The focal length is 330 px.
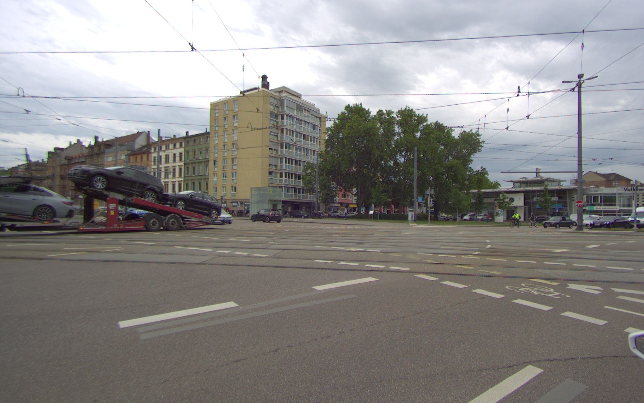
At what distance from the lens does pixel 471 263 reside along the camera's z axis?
27.3ft

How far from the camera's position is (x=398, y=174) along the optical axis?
6330 centimetres

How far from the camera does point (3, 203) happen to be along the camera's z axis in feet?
44.8

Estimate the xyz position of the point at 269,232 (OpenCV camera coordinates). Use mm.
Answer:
(-2903, 1461, 17518)

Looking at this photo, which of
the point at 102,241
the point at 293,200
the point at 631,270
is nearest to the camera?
the point at 631,270

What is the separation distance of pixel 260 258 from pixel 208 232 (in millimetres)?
9095

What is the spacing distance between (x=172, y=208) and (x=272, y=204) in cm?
2563

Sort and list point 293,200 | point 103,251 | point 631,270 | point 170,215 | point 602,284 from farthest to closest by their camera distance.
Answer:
point 293,200 → point 170,215 → point 103,251 → point 631,270 → point 602,284

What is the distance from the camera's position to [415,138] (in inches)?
2191

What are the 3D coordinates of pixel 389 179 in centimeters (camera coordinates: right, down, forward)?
(1275, -455, 6439)

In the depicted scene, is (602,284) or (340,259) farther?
(340,259)

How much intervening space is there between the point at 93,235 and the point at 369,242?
11613 millimetres

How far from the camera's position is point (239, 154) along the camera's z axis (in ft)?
208

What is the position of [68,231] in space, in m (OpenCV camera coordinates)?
(-12.10, 1.24, 15.59)

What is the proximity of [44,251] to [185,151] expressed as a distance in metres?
70.7

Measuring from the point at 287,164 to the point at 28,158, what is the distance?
4981 centimetres

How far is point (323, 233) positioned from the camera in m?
17.2

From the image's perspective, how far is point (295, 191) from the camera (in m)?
66.6

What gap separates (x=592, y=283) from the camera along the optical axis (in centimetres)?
619

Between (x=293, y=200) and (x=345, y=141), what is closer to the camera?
(x=345, y=141)

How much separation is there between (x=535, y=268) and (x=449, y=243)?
5.50 m

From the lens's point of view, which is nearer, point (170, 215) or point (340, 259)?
point (340, 259)

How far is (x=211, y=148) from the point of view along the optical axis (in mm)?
68514
